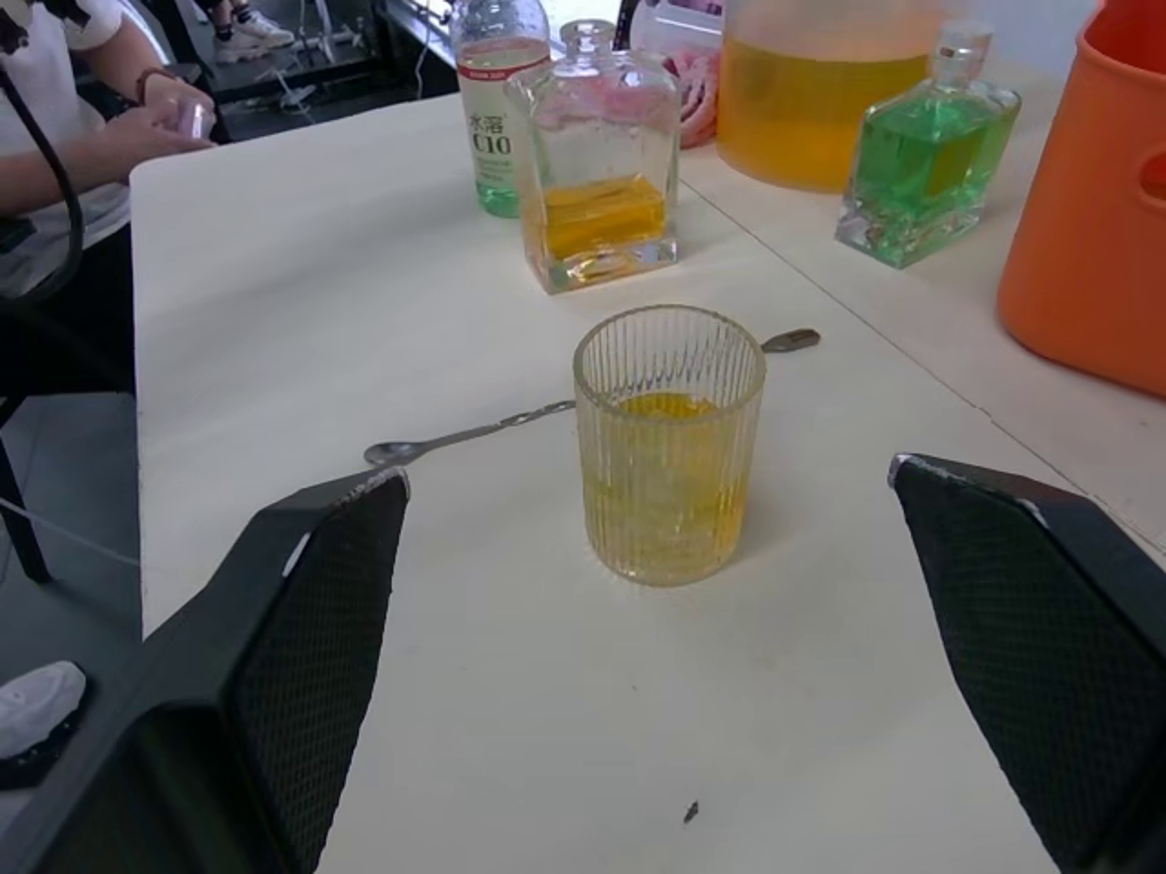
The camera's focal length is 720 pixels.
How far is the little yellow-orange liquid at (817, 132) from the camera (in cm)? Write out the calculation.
Physical size ≈ 8.7 cm
Endpoints: (812, 190), (824, 61)
Size in the image = √((824 − 812)² + (190 − 61)²) = 130 px
Depth = focal length × physical size / size in the image = 720 × 8.7 / 130 = 48.2 cm
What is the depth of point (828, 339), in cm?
41.2
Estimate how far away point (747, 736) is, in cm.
25.2
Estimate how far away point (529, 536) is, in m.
0.320
